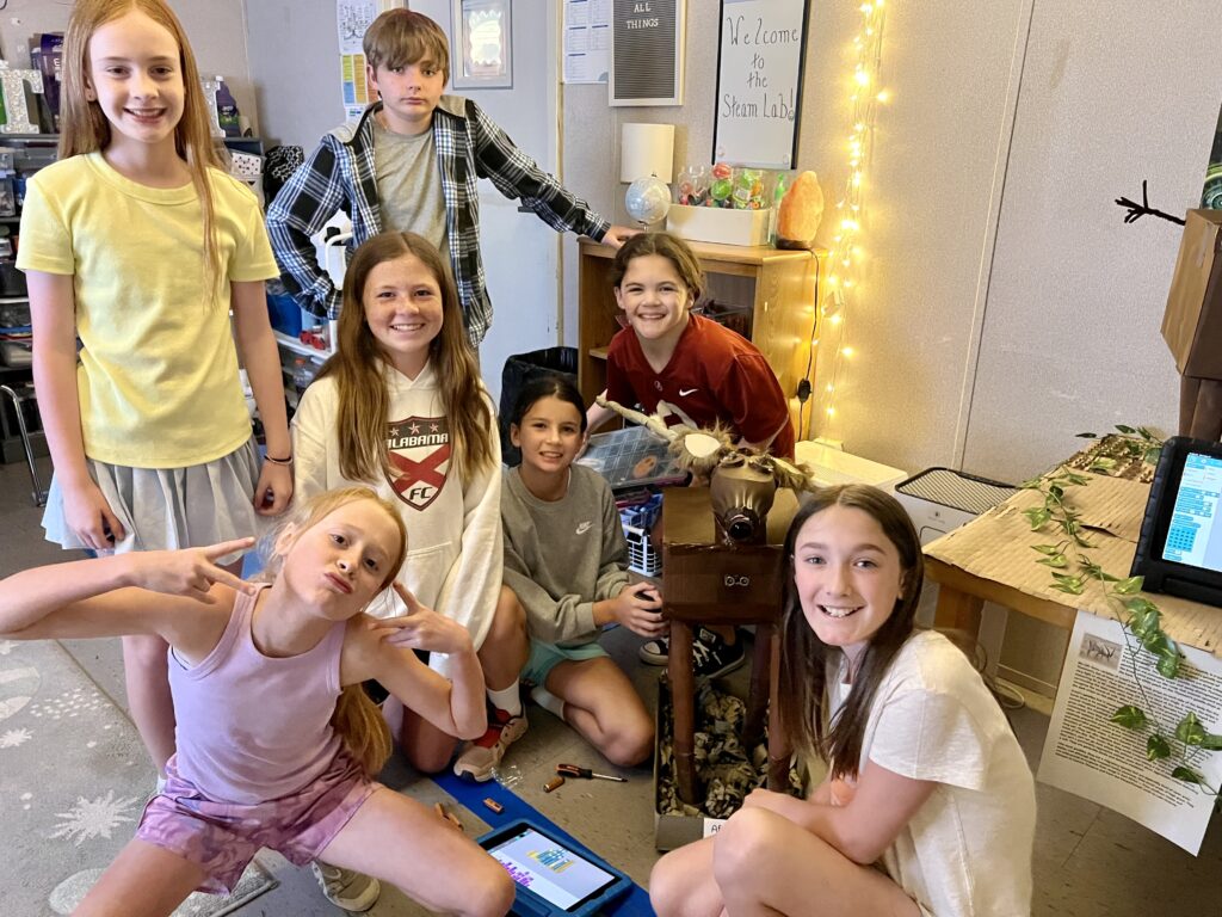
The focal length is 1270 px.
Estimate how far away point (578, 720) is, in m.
2.054
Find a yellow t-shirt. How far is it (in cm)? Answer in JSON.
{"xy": [147, 307], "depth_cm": 172.8}
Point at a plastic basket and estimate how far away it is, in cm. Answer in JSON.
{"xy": [641, 535], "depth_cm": 248.2}
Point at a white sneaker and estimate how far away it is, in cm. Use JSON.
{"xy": [491, 746], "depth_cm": 198.8}
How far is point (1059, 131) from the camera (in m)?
2.202
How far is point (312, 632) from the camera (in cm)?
161.0
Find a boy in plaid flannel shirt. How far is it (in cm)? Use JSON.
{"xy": [414, 174], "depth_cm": 231.6}
